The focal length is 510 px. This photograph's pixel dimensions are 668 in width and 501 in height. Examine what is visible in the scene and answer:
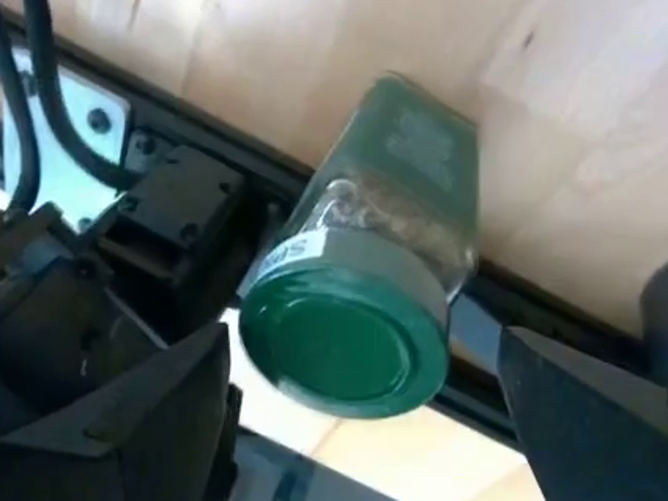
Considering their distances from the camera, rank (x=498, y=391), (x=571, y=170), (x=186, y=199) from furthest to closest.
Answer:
(x=498, y=391)
(x=571, y=170)
(x=186, y=199)

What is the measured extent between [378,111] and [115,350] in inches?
4.00

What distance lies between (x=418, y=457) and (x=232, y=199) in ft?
0.698

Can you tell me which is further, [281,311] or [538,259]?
[538,259]

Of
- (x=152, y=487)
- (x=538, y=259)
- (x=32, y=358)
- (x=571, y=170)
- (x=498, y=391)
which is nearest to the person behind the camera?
(x=152, y=487)

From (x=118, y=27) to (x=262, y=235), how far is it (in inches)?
3.83

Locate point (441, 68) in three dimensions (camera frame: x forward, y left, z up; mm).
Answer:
(176, -36, 62)

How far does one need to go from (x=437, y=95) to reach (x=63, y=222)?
128 millimetres

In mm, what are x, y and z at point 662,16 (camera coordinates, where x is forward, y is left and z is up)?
(156, -97, 69)

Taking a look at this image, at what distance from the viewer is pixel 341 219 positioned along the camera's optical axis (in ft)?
0.378

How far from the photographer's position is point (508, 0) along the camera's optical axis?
16.1cm

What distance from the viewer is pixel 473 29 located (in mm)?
167

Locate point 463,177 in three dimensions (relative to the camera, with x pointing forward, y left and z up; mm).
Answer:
(149, -37, 21)

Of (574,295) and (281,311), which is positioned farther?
(574,295)

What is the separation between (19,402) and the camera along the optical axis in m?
0.083

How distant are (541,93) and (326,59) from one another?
0.242ft

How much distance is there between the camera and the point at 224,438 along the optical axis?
116 millimetres

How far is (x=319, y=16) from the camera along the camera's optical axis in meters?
0.174

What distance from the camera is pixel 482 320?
0.193 m

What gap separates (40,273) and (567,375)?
10.8 centimetres

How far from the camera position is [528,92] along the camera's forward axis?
0.176m

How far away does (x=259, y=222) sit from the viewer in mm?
179

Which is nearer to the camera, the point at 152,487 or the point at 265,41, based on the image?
the point at 152,487
